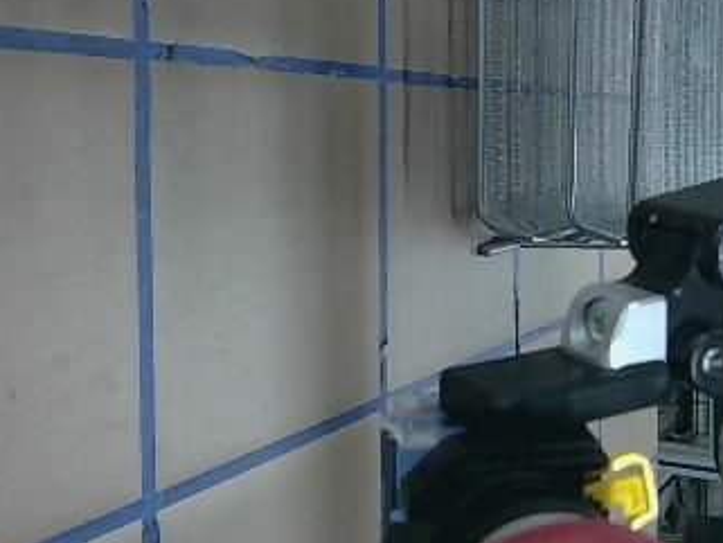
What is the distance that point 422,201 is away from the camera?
80.7 cm

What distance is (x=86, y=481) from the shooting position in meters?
0.539

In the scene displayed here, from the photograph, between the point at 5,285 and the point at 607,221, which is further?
the point at 607,221

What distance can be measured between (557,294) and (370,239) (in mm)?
370

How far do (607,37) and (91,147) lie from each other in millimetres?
472

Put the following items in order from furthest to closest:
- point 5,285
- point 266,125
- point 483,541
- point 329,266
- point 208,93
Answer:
point 329,266
point 266,125
point 208,93
point 5,285
point 483,541

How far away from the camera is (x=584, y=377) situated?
0.189 meters

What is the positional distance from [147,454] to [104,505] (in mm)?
36

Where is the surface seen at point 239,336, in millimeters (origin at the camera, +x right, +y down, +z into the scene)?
(-71, 38, 631)

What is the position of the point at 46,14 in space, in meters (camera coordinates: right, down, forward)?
(-0.145, -0.119, 0.495)

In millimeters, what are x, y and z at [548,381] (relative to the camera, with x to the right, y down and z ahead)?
(34, 20, 188)

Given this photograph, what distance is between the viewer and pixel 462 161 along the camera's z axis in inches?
33.97

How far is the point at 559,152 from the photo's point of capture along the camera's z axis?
0.839 m

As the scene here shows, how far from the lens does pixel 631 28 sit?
0.828 meters

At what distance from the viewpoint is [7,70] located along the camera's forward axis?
18.89 inches

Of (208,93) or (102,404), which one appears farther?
(208,93)

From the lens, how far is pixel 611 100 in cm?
83.0

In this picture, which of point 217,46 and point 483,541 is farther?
point 217,46

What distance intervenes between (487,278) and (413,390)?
5.85 inches

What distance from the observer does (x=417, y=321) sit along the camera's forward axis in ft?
2.666

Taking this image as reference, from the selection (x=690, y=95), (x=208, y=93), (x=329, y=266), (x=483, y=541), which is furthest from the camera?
(x=690, y=95)

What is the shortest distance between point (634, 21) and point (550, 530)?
0.739 meters

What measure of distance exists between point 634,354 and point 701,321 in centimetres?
1.6
